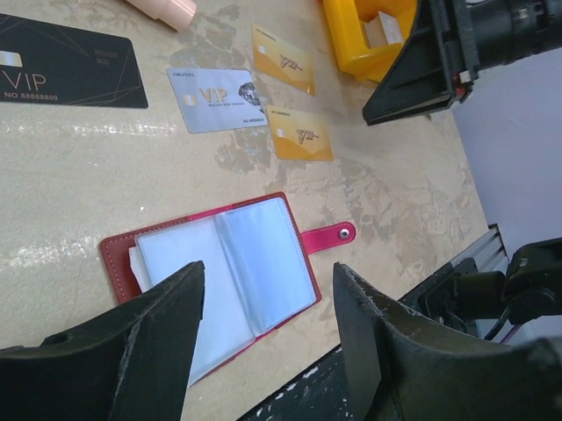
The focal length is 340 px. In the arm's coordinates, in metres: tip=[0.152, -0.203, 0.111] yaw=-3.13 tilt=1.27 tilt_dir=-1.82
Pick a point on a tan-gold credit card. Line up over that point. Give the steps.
Tan-gold credit card: at (299, 132)
Where the gripper would land: (170, 290)
Error right in the picture ≈ 0.117 m
Error up in the picture ≈ 0.167 m
Picture right, in the arm's axes = (cos(yaw), sin(yaw)) = (cos(-3.13), sin(-3.13)) = (-1.000, -0.012)
Picture up, in the arm's axes = (-sin(yaw), cos(yaw)) = (0.012, -1.000)
Move = error right · picture right + error up · picture up = 0.117 · (-1.000, -0.012) + 0.167 · (0.012, -1.000) = (-0.115, -0.168) m
Goal = tip + move = (0.152, -0.203) + (-0.115, -0.168) = (0.037, -0.371) m
Distance to move = √((-0.115)² + (-0.168)²) = 0.204 m
Already lined up (within 0.02 m)? 0.204 ≥ 0.02, so no
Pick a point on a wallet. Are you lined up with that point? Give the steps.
Wallet: at (252, 249)
Where the gripper would land: (170, 290)
Error right in the picture ≈ 0.057 m
Error up in the picture ≈ 0.034 m
Picture right, in the arm's axes = (cos(yaw), sin(yaw)) = (cos(-3.13), sin(-3.13)) = (-1.000, -0.012)
Picture up, in the arm's axes = (-sin(yaw), cos(yaw)) = (0.012, -1.000)
Move = error right · picture right + error up · picture up = 0.057 · (-1.000, -0.012) + 0.034 · (0.012, -1.000) = (-0.057, -0.035) m
Goal = tip + move = (0.152, -0.203) + (-0.057, -0.035) = (0.095, -0.238) m
Distance to move = √((-0.057)² + (-0.035)²) = 0.067 m
Lined up (within 0.02 m)? 0.067 ≥ 0.02, so no
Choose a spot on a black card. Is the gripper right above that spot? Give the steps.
Black card: at (57, 65)
Where the gripper would land: (170, 290)
Error right in the picture ≈ -0.089 m
Error up in the picture ≈ 0.127 m
Picture right, in the arm's axes = (cos(yaw), sin(yaw)) = (cos(-3.13), sin(-3.13)) = (-1.000, -0.012)
Picture up, in the arm's axes = (-sin(yaw), cos(yaw)) = (0.012, -1.000)
Move = error right · picture right + error up · picture up = -0.089 · (-1.000, -0.012) + 0.127 · (0.012, -1.000) = (0.091, -0.126) m
Goal = tip + move = (0.152, -0.203) + (0.091, -0.126) = (0.243, -0.329) m
Distance to move = √(0.091² + (-0.126)²) = 0.155 m
Lined up (within 0.02 m)? 0.155 ≥ 0.02, so no
